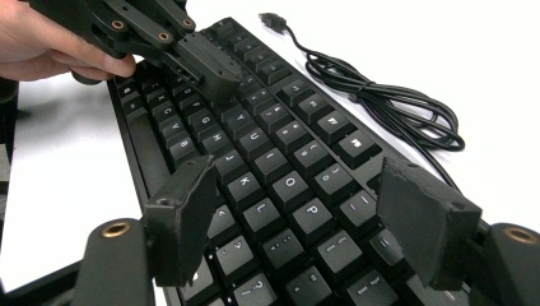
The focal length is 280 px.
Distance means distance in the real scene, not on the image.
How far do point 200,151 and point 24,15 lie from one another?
11.9cm

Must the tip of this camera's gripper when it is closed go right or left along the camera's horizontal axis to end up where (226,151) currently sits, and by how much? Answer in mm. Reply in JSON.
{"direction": "left", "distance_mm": 34}

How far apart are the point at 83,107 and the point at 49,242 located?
0.428 feet

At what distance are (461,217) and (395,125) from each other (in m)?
0.107

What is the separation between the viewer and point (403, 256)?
0.345 ft

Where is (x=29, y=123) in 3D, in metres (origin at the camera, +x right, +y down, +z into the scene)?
(-0.220, -0.028, 0.252)

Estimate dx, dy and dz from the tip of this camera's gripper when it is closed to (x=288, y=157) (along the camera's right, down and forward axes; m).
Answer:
(0.001, -0.006, 0.038)

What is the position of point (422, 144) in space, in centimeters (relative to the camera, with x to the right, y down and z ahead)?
(8.5, -0.5, 15.3)

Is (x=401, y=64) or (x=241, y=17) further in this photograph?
(x=241, y=17)

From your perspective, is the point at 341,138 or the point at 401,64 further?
the point at 401,64

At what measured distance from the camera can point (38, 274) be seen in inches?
6.09

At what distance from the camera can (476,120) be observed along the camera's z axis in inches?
6.25

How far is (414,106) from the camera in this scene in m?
0.165

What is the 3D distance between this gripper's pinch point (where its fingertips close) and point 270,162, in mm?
34

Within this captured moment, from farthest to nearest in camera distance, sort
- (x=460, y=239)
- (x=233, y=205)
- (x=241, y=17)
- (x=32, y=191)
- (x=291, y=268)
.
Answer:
(x=241, y=17) > (x=32, y=191) > (x=233, y=205) > (x=291, y=268) > (x=460, y=239)

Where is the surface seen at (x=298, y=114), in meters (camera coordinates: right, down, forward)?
(0.018, -0.024, 0.166)

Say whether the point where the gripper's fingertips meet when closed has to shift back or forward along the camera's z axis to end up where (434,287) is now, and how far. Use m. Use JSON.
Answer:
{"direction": "back", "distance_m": 0.045}

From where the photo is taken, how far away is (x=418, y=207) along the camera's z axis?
0.240 ft

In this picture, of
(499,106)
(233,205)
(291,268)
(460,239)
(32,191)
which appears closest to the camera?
(460,239)

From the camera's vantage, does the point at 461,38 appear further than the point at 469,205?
Yes

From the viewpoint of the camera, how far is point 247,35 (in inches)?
9.12

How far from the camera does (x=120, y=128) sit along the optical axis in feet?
0.652

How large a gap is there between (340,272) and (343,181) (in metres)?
0.040

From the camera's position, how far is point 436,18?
0.736 feet

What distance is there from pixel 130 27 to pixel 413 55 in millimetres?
190

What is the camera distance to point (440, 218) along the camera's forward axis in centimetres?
6.5

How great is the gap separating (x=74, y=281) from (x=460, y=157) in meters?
0.219
